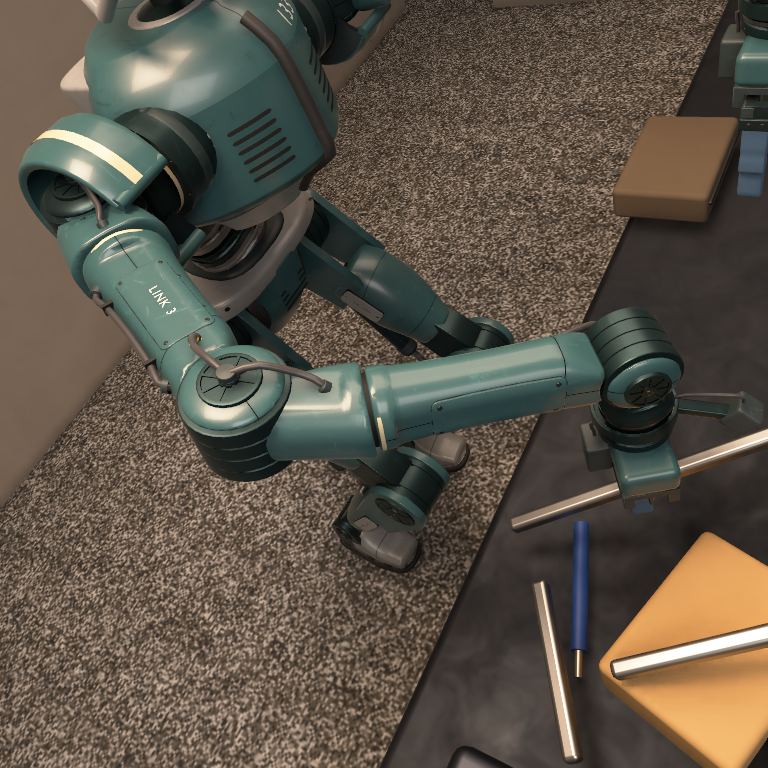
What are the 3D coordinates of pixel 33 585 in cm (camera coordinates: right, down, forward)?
(-89.9, 51.7, 184.3)

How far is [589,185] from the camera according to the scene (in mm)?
2109

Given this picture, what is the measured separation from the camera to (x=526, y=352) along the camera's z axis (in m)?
0.530

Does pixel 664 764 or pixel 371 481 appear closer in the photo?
pixel 664 764

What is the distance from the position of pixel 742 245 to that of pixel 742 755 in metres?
0.639

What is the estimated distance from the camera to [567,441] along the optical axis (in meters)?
0.850

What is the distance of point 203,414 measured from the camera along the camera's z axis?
1.675 ft

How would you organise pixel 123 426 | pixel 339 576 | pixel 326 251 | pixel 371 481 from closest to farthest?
pixel 371 481 → pixel 326 251 → pixel 339 576 → pixel 123 426

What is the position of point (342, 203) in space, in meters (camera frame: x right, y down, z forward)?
(-0.141, -0.614, 2.444)

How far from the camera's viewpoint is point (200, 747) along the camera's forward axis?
144.8 cm

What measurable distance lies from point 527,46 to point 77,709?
2570 mm

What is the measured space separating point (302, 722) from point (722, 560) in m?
1.026

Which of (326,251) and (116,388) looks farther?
(116,388)

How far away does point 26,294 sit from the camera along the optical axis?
1.990 metres

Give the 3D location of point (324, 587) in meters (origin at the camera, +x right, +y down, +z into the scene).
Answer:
(-0.131, 0.447, 1.580)

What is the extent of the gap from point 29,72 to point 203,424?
5.873 feet

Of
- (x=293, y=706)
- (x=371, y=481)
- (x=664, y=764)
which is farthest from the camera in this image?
(x=293, y=706)

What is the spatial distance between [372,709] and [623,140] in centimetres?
175.3

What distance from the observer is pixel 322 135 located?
81.2cm

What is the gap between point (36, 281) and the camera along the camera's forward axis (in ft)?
6.584

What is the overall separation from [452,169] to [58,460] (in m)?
1.524

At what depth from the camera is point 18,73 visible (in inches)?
72.87
